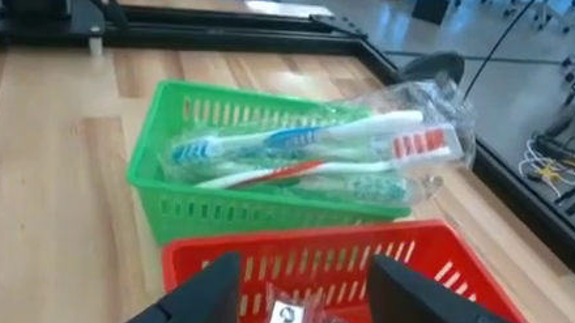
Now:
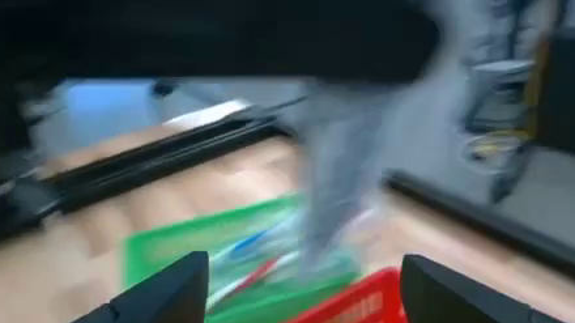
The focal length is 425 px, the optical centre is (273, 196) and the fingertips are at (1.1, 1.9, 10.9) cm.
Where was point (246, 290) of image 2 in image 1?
[270, 183]
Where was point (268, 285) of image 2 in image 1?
[296, 187]
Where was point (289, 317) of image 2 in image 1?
[308, 226]
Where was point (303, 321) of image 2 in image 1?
[322, 237]
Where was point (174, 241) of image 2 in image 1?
[211, 106]
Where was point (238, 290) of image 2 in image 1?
[261, 180]
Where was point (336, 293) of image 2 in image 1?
[369, 223]
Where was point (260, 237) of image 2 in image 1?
[305, 135]
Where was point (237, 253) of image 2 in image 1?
[274, 141]
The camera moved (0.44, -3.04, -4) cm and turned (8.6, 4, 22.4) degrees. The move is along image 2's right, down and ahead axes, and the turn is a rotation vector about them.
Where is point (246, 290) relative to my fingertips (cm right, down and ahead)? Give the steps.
Match in image 1: (270, 183)
Lens distortion: small
Corrected for the turn = (270, 183) rotated by (-8.6, -4, -22.4) degrees = (248, 253)
Parallax in y = 253 - 290 = -37 px
Pixels from centre = 253 - 196 = 57 px
Depth = (focal length * move down - pixels from centre * move ahead) / parallax = (425 * (-3.04) - 57 * (-4)) / (-37) = (-1292 - (-228)) / (-37) = -1064 / (-37) = 28.8 cm
Right of the camera = (x - centre x) * depth / focal length = (246 - 273) * 28.8 / 425 = -1.8 cm
Down from the camera = (y - centre y) * depth / focal length = (290 - 196) * 28.8 / 425 = 6.4 cm
Offset = (right, down, depth) - fingertips = (-1.8, 6.4, 28.8) - (1.1, 1.9, 10.9) = (-2.9, 4.5, 17.9) cm
If I closed now, would that point be between the fingertips? no
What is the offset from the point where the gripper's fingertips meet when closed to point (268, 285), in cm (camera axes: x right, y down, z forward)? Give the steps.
Match in image 1: (296, 187)
Lens distortion: small
Corrected for the turn = (296, 187) rotated by (-8.6, -4, -22.4) degrees = (274, 247)
Parallax in y = 247 - 285 = -38 px
Pixels from centre = 247 - 196 = 51 px
Depth = (focal length * move down - pixels from centre * move ahead) / parallax = (425 * (-3.04) - 51 * (-4)) / (-38) = (-1292 - (-204)) / (-38) = -1088 / (-38) = 28.6 cm
Right of the camera = (x - centre x) * depth / focal length = (268 - 273) * 28.6 / 425 = -0.3 cm
Down from the camera = (y - centre y) * depth / focal length = (285 - 196) * 28.6 / 425 = 6.0 cm
Offset = (right, down, depth) - fingertips = (-0.3, 6.0, 28.6) - (1.1, 1.9, 10.9) = (-1.4, 4.1, 17.7) cm
If I closed now, would that point be between the fingertips? no
